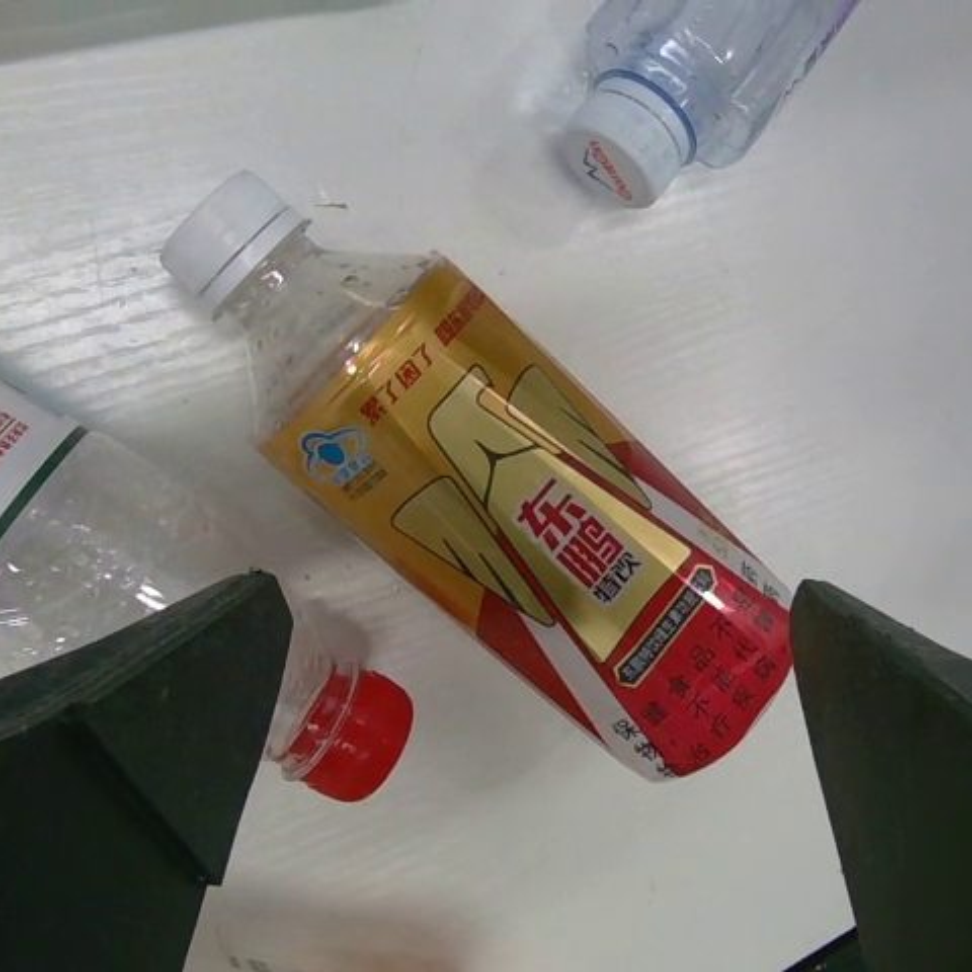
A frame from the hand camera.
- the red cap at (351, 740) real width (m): 0.025
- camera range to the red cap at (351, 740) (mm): 213
